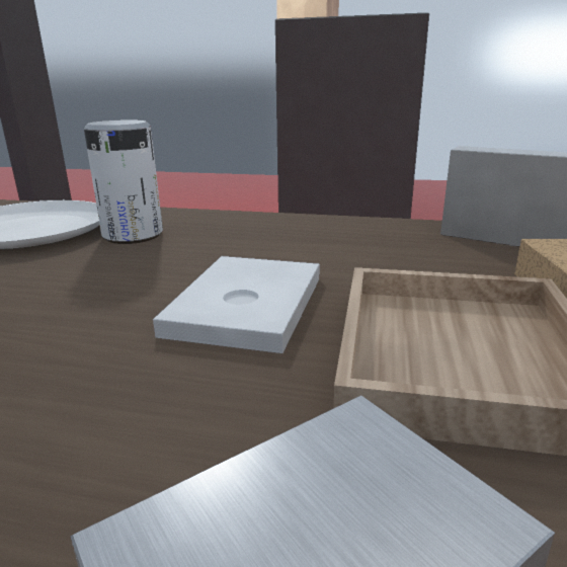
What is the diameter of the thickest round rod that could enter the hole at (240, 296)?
About 1 inch.
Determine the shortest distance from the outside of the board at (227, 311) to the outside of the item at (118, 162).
About 5 inches.
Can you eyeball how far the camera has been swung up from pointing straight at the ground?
About 67 deg.
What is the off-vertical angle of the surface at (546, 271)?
About 0 deg.
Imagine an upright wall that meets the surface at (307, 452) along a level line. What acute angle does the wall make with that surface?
About 90 deg.
